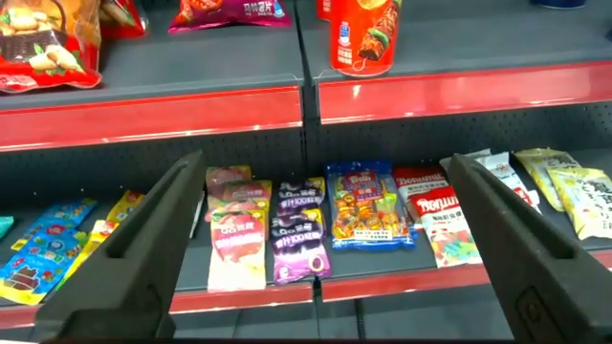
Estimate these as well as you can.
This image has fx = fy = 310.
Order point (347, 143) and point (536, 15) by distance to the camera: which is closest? Point (536, 15).
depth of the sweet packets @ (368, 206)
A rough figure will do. 0.67m.
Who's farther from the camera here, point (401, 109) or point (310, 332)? Point (310, 332).
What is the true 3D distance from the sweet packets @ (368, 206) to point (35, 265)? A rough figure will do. 0.72m.
